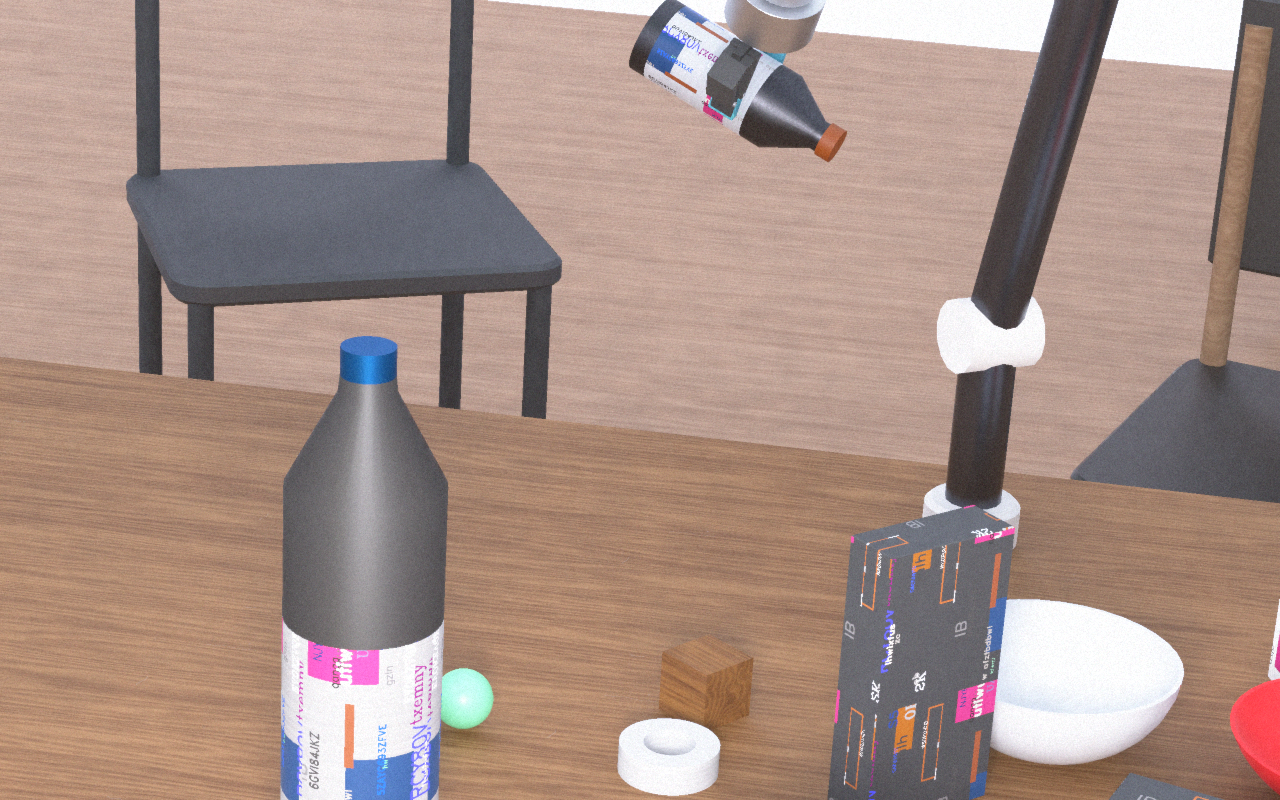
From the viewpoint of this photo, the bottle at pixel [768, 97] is 226 centimetres away.
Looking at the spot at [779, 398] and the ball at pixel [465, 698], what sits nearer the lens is the ball at pixel [465, 698].
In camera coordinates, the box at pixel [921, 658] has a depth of 160 centimetres.
